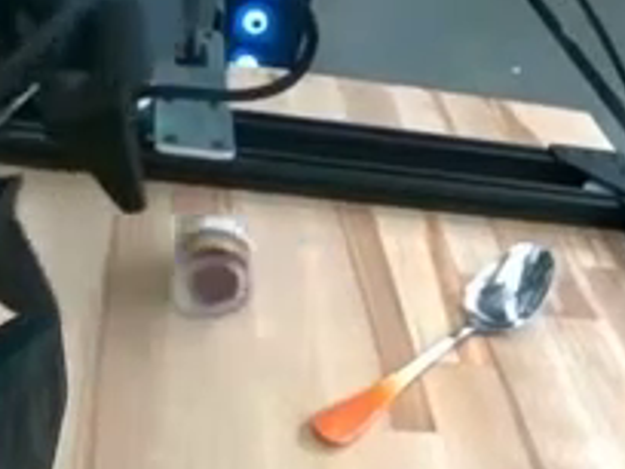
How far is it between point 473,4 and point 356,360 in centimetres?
333.5

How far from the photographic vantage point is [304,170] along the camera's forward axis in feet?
2.13

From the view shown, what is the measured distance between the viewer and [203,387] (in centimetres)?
49.0

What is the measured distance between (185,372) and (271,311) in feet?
0.23

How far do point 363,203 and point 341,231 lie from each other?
0.04 meters

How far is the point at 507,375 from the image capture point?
542 mm

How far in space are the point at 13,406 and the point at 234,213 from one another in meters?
0.53

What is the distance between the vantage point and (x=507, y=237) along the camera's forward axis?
66.1 cm

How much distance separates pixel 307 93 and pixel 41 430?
67.6 centimetres

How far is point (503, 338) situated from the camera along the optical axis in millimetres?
567

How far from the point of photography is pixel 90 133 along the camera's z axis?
43.4 cm

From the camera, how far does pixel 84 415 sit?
1.508ft

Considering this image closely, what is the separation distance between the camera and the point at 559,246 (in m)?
0.66

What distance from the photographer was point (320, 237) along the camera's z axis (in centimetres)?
61.7

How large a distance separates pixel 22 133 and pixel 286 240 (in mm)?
172

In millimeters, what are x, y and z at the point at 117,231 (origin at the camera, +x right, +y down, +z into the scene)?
(-112, -2, 582)

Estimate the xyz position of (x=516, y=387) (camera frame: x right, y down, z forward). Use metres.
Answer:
(0.109, 0.082, 0.535)

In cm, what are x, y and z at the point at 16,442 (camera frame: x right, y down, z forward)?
(-2.7, 1.9, 9.5)
